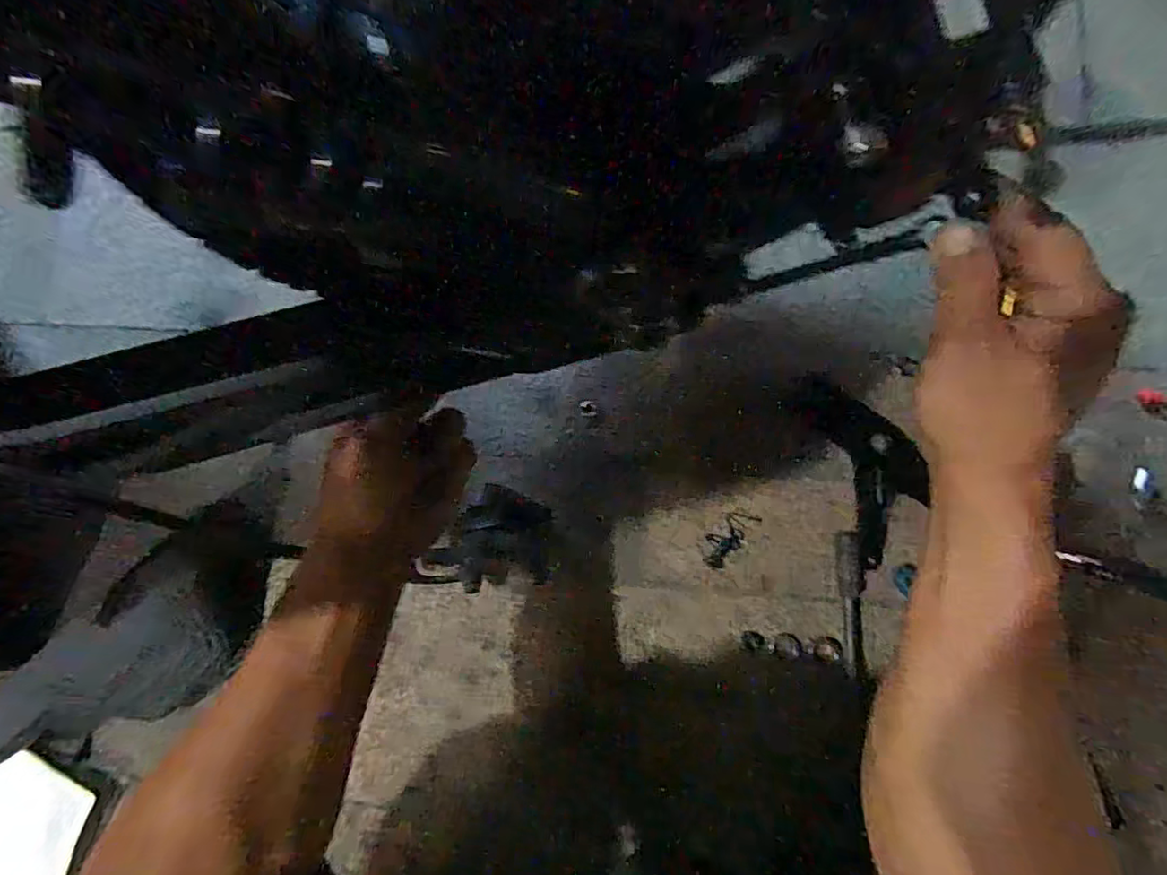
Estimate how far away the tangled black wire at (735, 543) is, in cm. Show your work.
Edge pixels: (754, 515), (706, 565)
Actual size ≈ 5.8 cm
Size in pixels = √((754 - 706)² + (565 - 515)²) = 69 px
Focal length ≈ 590 px
Distance = focal length × actual size / size in pixels = 590 × 5.8 / 69 = 49.6 cm
